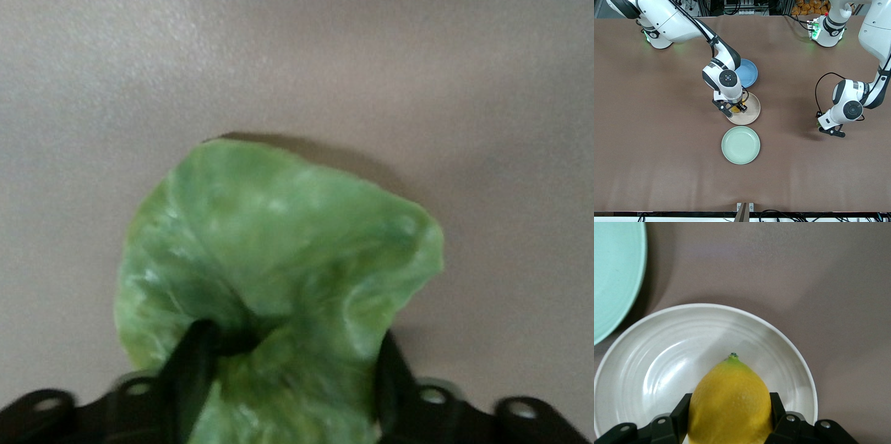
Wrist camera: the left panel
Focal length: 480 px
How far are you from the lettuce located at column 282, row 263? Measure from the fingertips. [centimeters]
5.7

